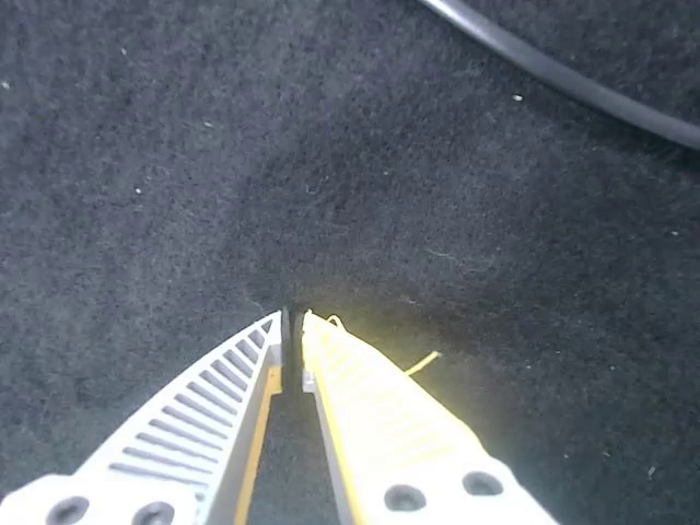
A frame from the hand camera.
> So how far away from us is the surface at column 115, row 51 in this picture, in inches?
around 4.4 in
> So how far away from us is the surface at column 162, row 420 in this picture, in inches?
around 3.4 in
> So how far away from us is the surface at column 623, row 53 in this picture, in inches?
around 4.1 in
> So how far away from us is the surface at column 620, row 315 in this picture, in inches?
around 4.5 in
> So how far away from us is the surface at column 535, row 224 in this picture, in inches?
around 4.4 in
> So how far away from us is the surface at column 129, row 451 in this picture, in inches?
around 3.1 in
